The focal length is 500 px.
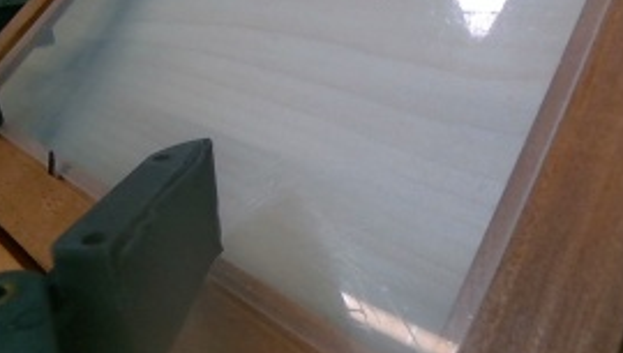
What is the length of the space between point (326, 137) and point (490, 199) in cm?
5.6

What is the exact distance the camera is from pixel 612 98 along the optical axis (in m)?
0.068

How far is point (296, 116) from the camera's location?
0.541ft

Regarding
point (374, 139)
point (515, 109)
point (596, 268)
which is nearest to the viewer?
point (596, 268)

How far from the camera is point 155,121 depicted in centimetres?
20.8

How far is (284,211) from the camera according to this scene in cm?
15.5

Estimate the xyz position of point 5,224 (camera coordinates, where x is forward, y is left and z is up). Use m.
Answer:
(0.133, 0.075, -0.012)

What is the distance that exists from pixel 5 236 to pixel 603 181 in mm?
133

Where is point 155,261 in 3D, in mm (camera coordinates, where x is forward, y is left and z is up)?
(77, 22, -12)

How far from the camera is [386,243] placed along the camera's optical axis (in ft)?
0.432

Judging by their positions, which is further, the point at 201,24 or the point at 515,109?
the point at 201,24

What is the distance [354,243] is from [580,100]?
7.8 cm

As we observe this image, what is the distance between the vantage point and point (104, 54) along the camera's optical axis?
0.251m

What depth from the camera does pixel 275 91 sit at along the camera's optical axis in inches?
6.86

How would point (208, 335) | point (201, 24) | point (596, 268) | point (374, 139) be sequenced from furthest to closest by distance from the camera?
point (201, 24), point (374, 139), point (208, 335), point (596, 268)

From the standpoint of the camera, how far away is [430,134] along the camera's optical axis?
0.134 metres

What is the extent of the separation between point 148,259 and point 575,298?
0.057m

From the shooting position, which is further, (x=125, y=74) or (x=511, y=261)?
(x=125, y=74)

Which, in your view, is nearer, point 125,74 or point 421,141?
point 421,141

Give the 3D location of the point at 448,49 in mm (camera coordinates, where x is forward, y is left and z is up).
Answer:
(138, -39, 36)

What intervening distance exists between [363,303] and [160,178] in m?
0.067

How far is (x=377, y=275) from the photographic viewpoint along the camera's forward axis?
0.130m

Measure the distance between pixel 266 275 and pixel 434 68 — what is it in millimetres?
78
